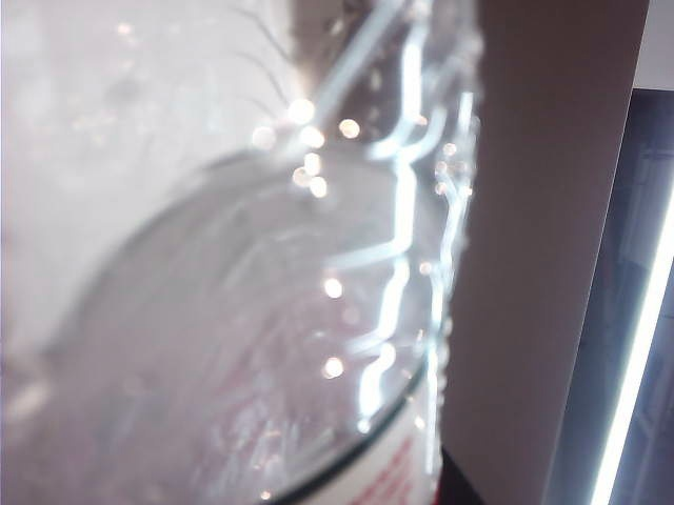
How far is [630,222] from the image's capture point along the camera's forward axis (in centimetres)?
176.1
